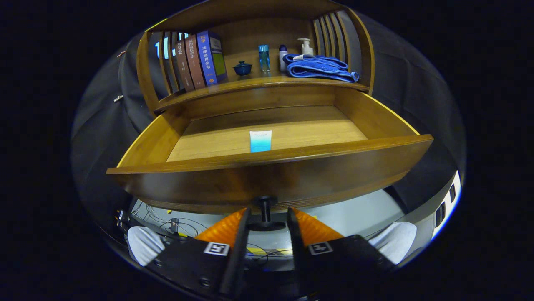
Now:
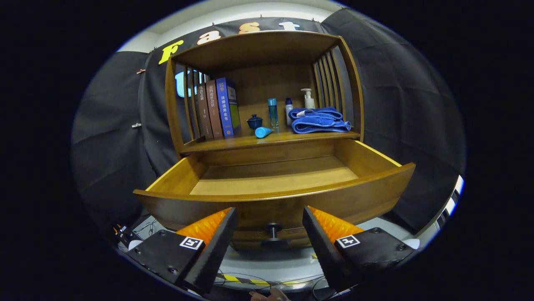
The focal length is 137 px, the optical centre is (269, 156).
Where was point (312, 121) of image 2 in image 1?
[312, 66]
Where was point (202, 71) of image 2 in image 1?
[183, 31]
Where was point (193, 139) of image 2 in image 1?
[170, 94]
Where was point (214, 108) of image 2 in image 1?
[194, 59]
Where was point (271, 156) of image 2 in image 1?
[261, 104]
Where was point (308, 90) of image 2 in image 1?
[306, 40]
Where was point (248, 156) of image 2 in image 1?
[235, 105]
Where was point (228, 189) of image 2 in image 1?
[211, 144]
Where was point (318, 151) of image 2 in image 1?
[316, 99]
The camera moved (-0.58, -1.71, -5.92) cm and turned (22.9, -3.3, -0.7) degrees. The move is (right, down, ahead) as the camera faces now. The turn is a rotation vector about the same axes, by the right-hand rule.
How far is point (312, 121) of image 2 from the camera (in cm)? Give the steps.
Match in image 1: (312, 66)
Lens distortion: too large to triangulate
Depth ≈ 36.5 cm
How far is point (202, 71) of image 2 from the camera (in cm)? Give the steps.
Match in image 1: (183, 31)
Lens distortion: too large to triangulate
Depth ≈ 44.7 cm
